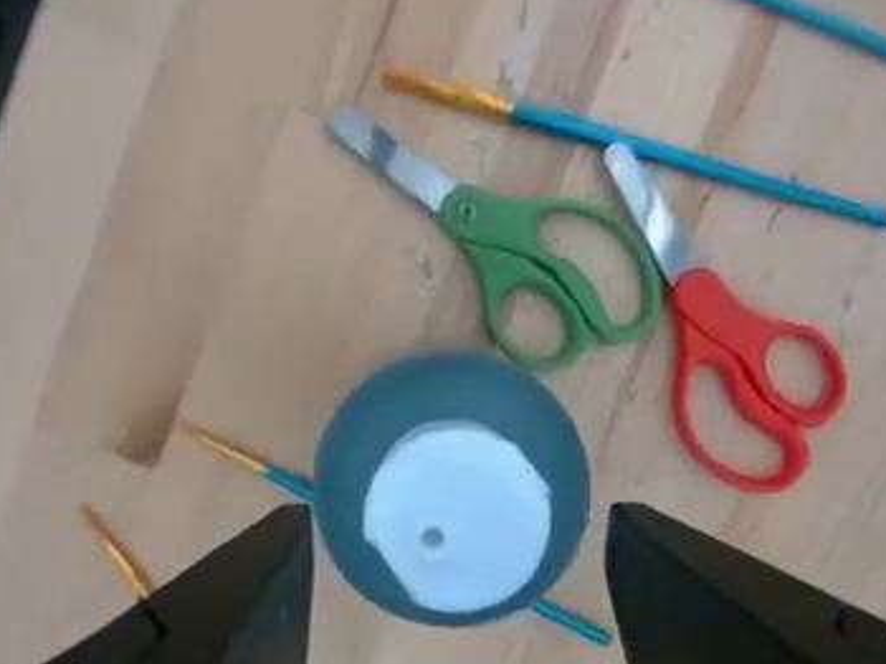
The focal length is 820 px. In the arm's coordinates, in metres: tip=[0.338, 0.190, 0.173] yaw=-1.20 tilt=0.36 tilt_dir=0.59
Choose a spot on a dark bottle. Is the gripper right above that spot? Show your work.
Dark bottle: pixel (449, 518)
Where the gripper would land: (457, 520)
Gap right in the image ~ -0.001 m
Gap up in the image ~ 0.000 m
Image right, in the arm's axes = (cos(yaw), sin(yaw)) = (cos(-1.20), sin(-1.20)) = (0.362, -0.932)
Image up, in the arm's axes = (-sin(yaw), cos(yaw)) = (0.932, 0.362)
Move = gap right * image right + gap up * image up = -0.001 * (0.362, -0.932) + 0.000 * (0.932, 0.362) = (0.000, 0.001) m
Target = tip + move = (0.338, 0.190) + (0.000, 0.001) = (0.338, 0.191) m
Length of the move = sqrt(0.000**2 + 0.001**2) = 0.001 m
Lined up (within 0.02 m)? 0.001 < 0.02, so yes
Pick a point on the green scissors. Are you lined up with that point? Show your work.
Green scissors: pixel (540, 277)
Where the gripper would land: (457, 520)
Gap right in the image ~ 0.029 m
Gap up in the image ~ 0.055 m
Image right, in the arm's axes = (cos(yaw), sin(yaw)) = (cos(-1.20), sin(-1.20)) = (0.362, -0.932)
Image up, in the arm's axes = (-sin(yaw), cos(yaw)) = (0.932, 0.362)
Move = gap right * image right + gap up * image up = 0.029 * (0.362, -0.932) + 0.055 * (0.932, 0.362) = (0.062, -0.007) m
Target = tip + move = (0.338, 0.190) + (0.062, -0.007) = (0.400, 0.183) m
Length of the move = sqrt(0.062**2 + (-0.007)**2) = 0.062 m
Lined up (within 0.02 m)? 0.062 >= 0.02, so no
